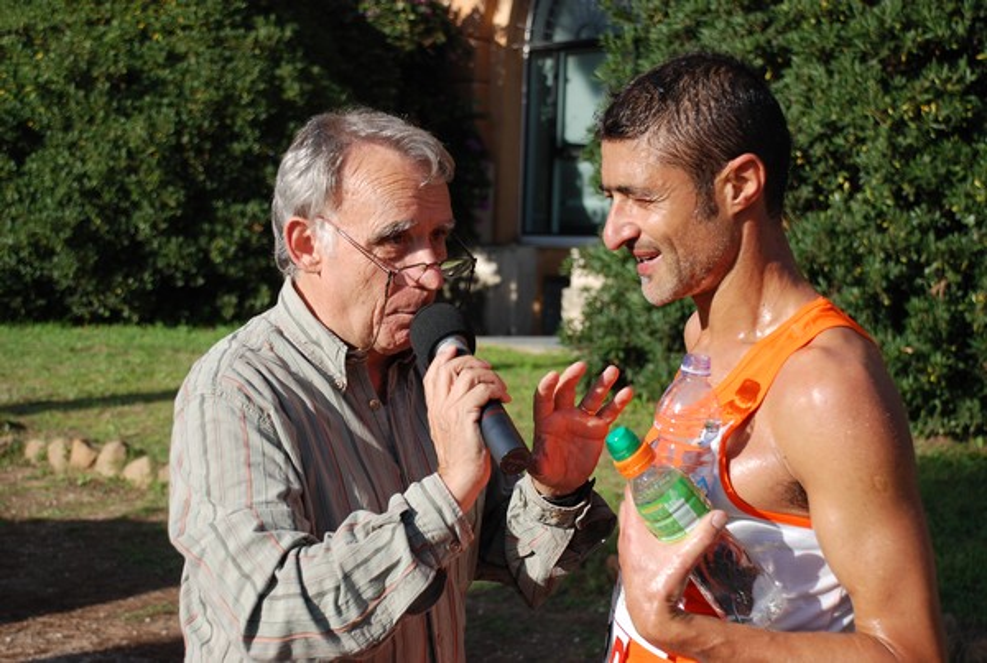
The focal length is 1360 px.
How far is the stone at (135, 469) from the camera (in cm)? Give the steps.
Edges: (120, 474), (155, 474)
Actual size: about 22.1 cm
Apparent size = 155 - 120 = 35 px
Depth = focal length * actual size / apparent size = 1360 * 22.1 / 35 = 858.7 cm
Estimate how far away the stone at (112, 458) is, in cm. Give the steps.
Edges: (120, 440), (102, 476)
Actual size: about 25.5 cm
Apparent size = sqrt((120 - 102)^2 + (476 - 440)^2) = 40 px
Depth = focal length * actual size / apparent size = 1360 * 25.5 / 40 = 867.0 cm
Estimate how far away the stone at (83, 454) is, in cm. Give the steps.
Edges: (82, 438), (82, 470)
Actual size: about 20.3 cm
Apparent size = 470 - 438 = 32 px
Depth = focal length * actual size / apparent size = 1360 * 20.3 / 32 = 862.8 cm
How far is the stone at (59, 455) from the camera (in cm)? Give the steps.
Edges: (57, 437), (57, 472)
Actual size: about 22.9 cm
Apparent size = 472 - 437 = 35 px
Depth = focal length * actual size / apparent size = 1360 * 22.9 / 35 = 889.8 cm
